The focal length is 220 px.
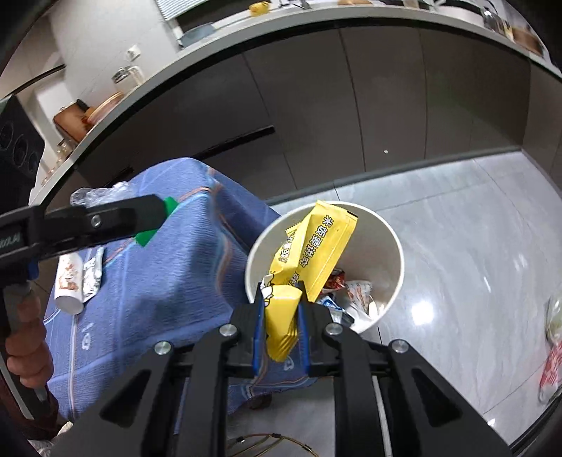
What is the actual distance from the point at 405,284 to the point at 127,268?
74.3 cm

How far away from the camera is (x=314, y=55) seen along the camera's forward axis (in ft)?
1.756

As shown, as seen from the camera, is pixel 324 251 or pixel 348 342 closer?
pixel 348 342

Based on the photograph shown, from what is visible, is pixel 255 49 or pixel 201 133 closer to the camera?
pixel 255 49

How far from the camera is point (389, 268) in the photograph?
0.265m

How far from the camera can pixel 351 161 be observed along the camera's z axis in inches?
34.95

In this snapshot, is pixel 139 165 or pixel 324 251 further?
pixel 139 165

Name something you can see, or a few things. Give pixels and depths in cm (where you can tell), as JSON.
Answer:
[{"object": "silvery packet", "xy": [91, 277]}, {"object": "yellow wrapper", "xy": [309, 253], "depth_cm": 14.5}, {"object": "blue striped cloth", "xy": [169, 267], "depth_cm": 18.5}, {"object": "paper cup", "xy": [70, 285]}]

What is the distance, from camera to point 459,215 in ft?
2.239

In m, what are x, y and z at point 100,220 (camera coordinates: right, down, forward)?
(-0.086, -0.006, 0.077)

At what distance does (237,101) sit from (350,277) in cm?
68.1

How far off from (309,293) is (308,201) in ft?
2.973

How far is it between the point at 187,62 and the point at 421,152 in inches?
42.02

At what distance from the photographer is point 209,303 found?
0.195 m

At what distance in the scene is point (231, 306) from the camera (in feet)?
0.762

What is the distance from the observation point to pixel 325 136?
0.793 m

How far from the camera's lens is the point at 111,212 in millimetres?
81

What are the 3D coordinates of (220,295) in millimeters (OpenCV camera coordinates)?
(-66, 66, 219)
